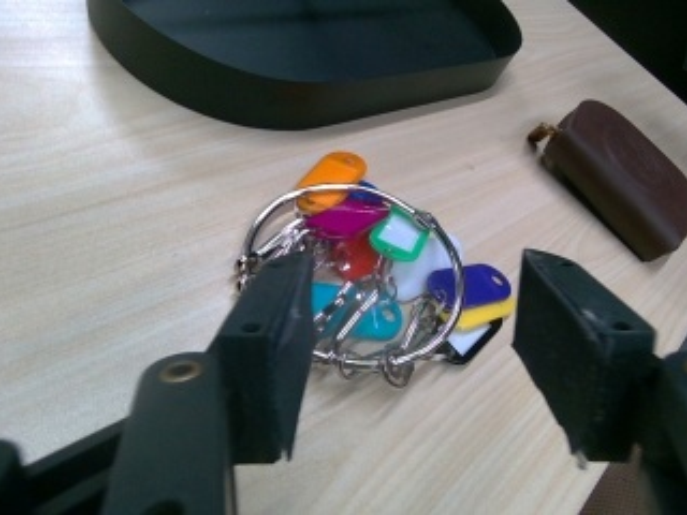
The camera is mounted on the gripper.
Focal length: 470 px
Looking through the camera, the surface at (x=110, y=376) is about 14.3 cm away.
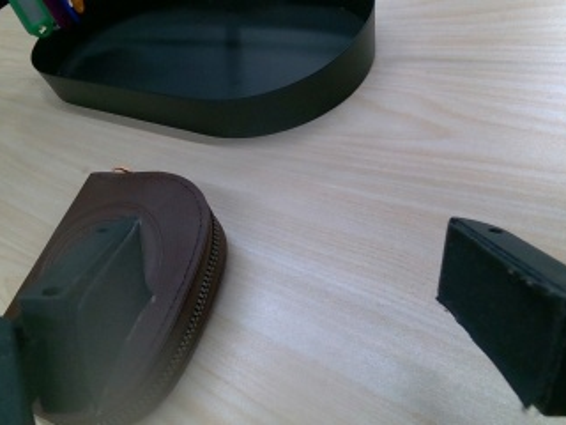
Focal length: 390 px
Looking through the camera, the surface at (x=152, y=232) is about 16.0 cm away.
